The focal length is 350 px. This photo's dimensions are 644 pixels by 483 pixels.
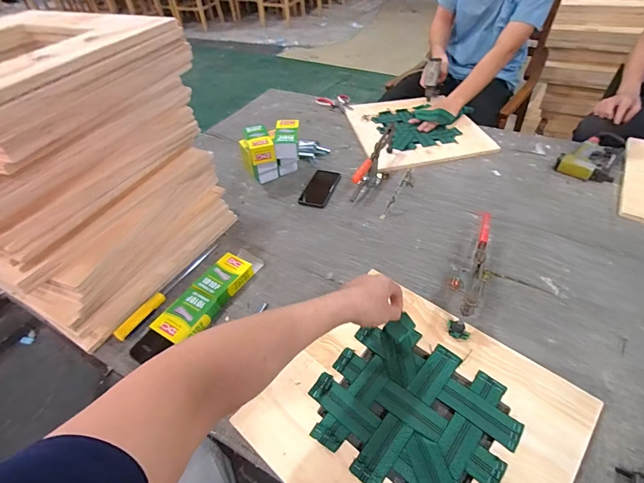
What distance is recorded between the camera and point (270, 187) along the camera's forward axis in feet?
3.41

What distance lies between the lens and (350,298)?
1.542 ft

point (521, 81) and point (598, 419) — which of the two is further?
point (521, 81)

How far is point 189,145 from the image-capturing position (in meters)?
0.77

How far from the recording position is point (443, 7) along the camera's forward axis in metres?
1.40

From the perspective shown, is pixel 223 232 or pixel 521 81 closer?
pixel 223 232

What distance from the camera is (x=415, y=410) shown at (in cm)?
56.1

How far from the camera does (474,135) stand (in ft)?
3.76

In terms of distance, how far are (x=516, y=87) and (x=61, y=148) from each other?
5.147 ft

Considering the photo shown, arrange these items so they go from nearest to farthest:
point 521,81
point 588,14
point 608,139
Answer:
point 608,139 → point 521,81 → point 588,14

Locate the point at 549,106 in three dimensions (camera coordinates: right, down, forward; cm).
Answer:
(120.3, -71.5, 186.9)

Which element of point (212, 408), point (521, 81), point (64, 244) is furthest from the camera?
point (521, 81)

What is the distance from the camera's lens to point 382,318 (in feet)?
1.68

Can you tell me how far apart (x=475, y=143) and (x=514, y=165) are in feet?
0.45

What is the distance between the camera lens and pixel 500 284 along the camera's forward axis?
2.410 feet

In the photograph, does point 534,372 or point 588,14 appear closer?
point 534,372

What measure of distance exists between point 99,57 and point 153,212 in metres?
0.29

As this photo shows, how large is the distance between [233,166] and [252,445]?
32.83 inches

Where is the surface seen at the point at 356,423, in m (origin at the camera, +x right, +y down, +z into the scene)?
(0.053, 0.284, 0.553)

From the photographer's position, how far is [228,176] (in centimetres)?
108.5

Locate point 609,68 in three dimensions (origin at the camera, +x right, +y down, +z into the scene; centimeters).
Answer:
(131.9, -79.7, 162.4)

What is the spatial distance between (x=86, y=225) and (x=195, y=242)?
24.1cm

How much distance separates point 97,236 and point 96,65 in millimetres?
288
